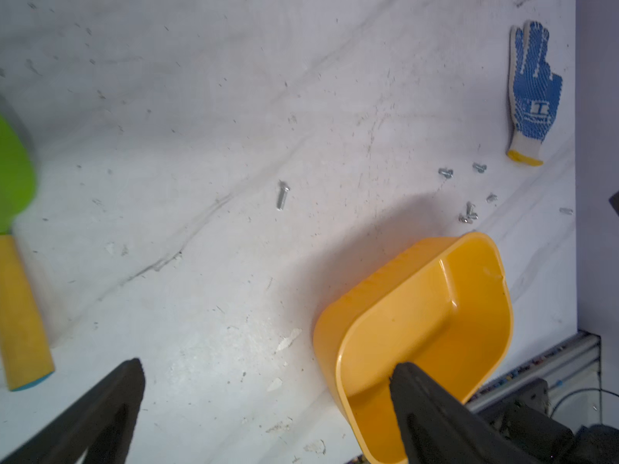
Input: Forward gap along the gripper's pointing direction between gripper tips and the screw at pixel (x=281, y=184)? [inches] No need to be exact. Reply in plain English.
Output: In the pointing direction, the distance still to close between the jaws and the screw at pixel (x=281, y=184) is 8 inches.
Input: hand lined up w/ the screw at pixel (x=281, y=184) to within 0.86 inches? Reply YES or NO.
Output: YES
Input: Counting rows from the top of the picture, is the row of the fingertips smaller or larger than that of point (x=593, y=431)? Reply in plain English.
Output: The row number is smaller for the fingertips.
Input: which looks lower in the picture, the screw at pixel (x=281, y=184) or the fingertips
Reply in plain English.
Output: The fingertips are lower in the picture.
